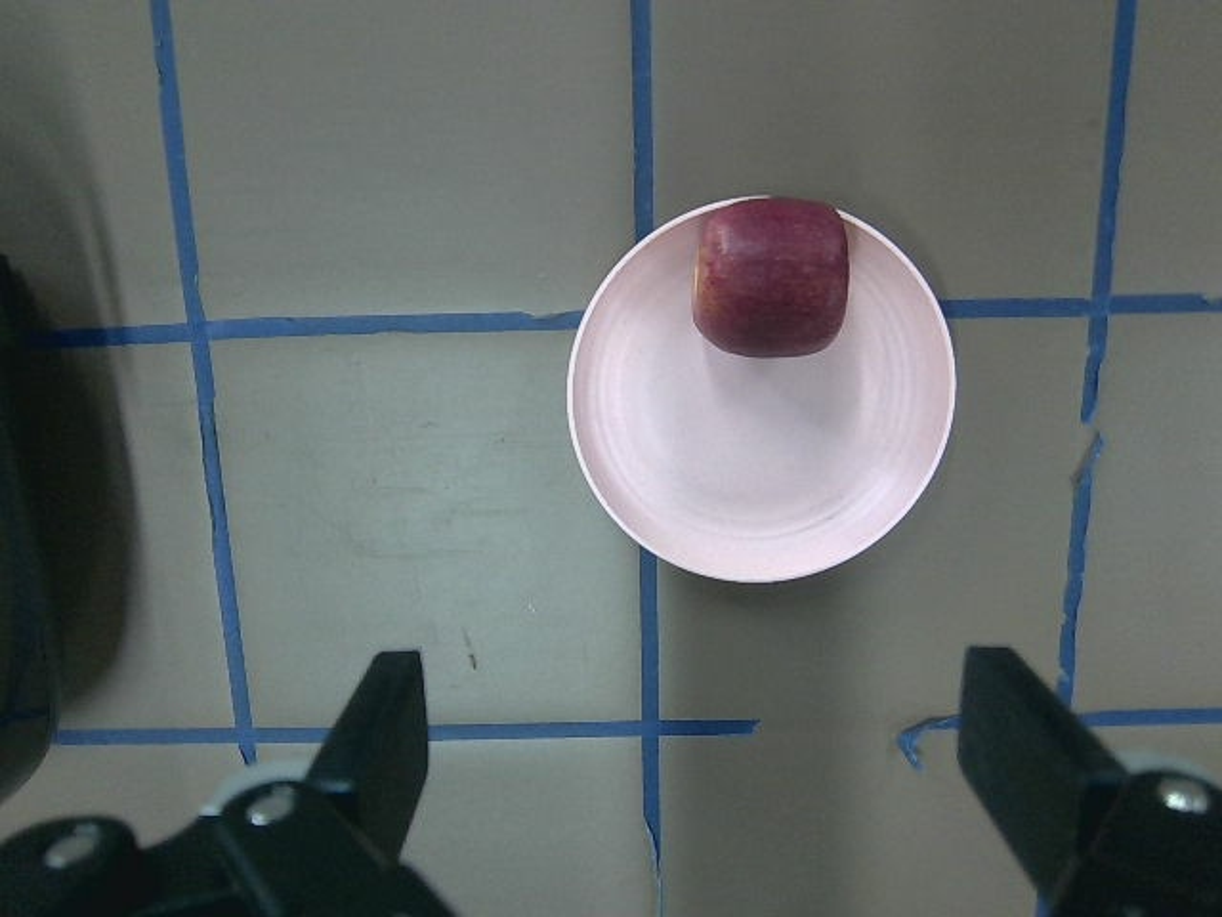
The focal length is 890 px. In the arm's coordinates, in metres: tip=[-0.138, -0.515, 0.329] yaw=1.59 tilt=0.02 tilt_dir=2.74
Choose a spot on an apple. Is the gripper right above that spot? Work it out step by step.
Apple: pixel (770, 295)
Where the gripper would land: (656, 417)
Gap right in the image ≈ 0.049 m
Gap up in the image ≈ 0.064 m
Image right, in the arm's axes = (cos(yaw), sin(yaw)) = (cos(1.59), sin(1.59)) = (-0.019, 1.000)
Image up, in the arm's axes = (-sin(yaw), cos(yaw)) = (-1.000, -0.019)
Move = gap right × image right + gap up × image up = 0.049 × (-0.019, 1.000) + 0.064 × (-1.000, -0.019) = (-0.065, 0.048) m
Goal = tip + move = (-0.138, -0.515) + (-0.065, 0.048) = (-0.203, -0.467) m
Distance to move = √((-0.065)² + 0.048²) = 0.081 m
Lined up (within 0.02 m)? 0.081 ≥ 0.02, so no
